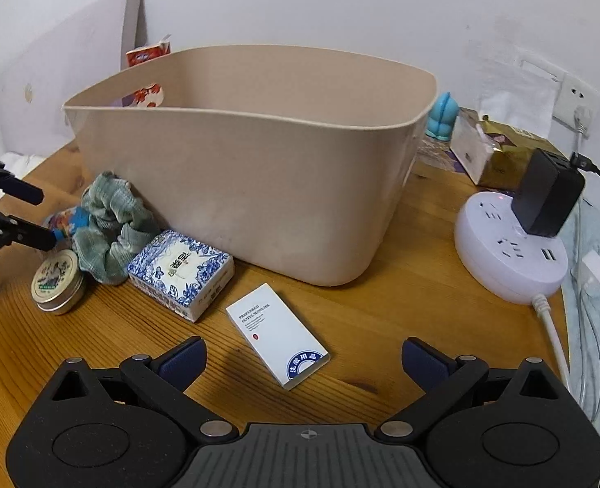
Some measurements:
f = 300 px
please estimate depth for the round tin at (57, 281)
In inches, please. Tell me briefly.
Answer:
Roughly 6.8 inches from the viewpoint.
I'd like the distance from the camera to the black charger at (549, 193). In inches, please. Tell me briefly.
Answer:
Somewhere near 6.7 inches.
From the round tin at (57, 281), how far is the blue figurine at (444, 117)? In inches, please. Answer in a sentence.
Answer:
It comes to 18.0 inches.
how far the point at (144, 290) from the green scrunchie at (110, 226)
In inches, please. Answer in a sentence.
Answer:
That's roughly 2.5 inches.
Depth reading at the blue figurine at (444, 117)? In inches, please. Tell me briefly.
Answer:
Somewhere near 13.9 inches.
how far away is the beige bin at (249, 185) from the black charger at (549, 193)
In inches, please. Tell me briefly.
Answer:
Roughly 8.4 inches in a straight line.
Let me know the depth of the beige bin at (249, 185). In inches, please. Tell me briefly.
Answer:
Estimated at 6.1 inches.
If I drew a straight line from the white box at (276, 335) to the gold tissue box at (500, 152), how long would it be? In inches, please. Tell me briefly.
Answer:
roughly 11.3 inches
